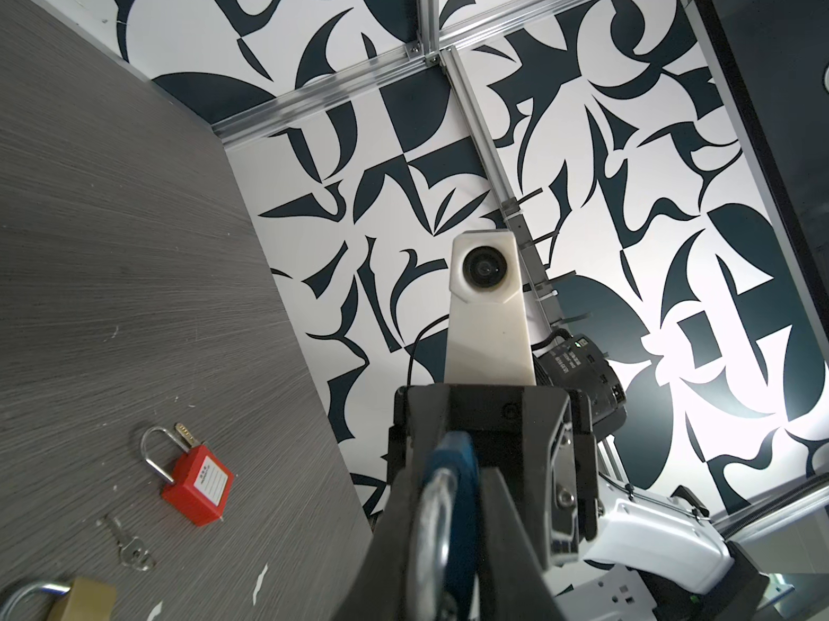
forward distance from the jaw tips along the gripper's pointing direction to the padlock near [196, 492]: 12.4 cm
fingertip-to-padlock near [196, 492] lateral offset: Left: 19.3 cm
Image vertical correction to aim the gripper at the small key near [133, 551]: Down
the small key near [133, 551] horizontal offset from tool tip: Left: 20.7 cm
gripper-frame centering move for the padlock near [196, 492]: Left: 19.3 cm; down: 17.1 cm
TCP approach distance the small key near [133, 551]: 8.1 cm
